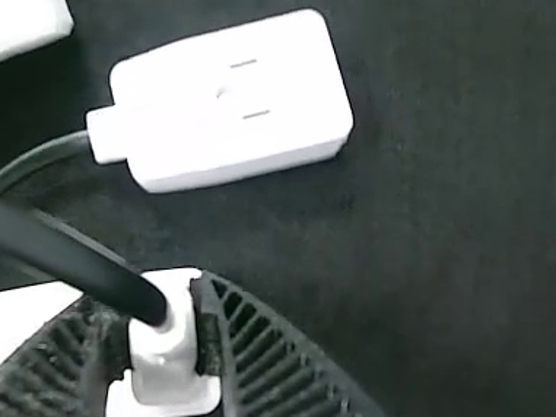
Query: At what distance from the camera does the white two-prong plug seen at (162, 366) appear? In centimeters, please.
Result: 11.9
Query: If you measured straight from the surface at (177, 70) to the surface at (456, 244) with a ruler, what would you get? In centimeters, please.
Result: 7.4
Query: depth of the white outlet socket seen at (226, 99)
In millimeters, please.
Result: 141
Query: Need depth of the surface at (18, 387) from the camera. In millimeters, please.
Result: 95
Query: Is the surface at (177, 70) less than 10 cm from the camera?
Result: no
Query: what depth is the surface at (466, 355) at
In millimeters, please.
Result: 150
